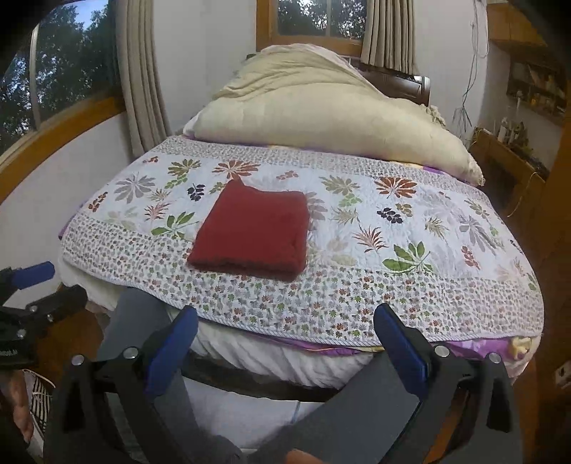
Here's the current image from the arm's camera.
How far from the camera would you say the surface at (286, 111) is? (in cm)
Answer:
It's about 85.9 cm away.
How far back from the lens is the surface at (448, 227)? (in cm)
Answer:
Depth: 53.1 cm.
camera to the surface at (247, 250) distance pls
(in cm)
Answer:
Approximately 42.7 cm.
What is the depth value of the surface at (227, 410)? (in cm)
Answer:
Looks like 27.8 cm.
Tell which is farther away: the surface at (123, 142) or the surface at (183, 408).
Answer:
The surface at (123, 142) is farther.
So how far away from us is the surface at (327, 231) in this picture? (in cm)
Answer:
Depth: 53.5 cm.
